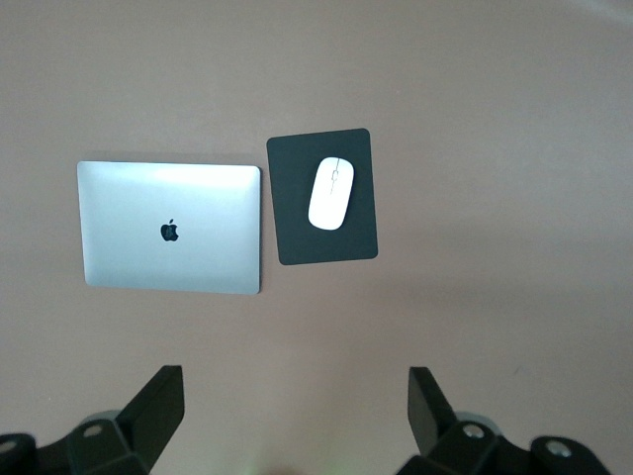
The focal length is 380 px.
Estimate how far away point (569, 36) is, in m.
0.57
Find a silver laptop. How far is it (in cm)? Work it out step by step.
Pixel: (168, 227)
Opposite edges: (81, 225), (259, 230)
Span in the image = sqrt((259 - 81)^2 + (230 - 225)^2) = 178 px
Real span: about 30.4 cm
Distance = focal length * real span / span in the image = 380 * 30.4 / 178 = 64.9 cm
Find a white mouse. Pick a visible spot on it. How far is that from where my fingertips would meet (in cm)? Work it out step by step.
Where the fingertips would meet: pixel (295, 386), depth: about 16.4 cm
White mouse: pixel (334, 173), depth: about 59.1 cm
Forward = object depth - fingertip depth = 59.1 - 16.4 = 42.7 cm
Right of the fingertips: about 3.4 cm
Down from the fingertips: about -16.7 cm
Distance = sqrt(forward^2 + right^2 + down^2) = sqrt(42.7^2 + 3.4^2 + (-16.7)^2) = 46.0 cm
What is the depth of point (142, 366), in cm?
68.5
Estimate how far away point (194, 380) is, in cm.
68.5
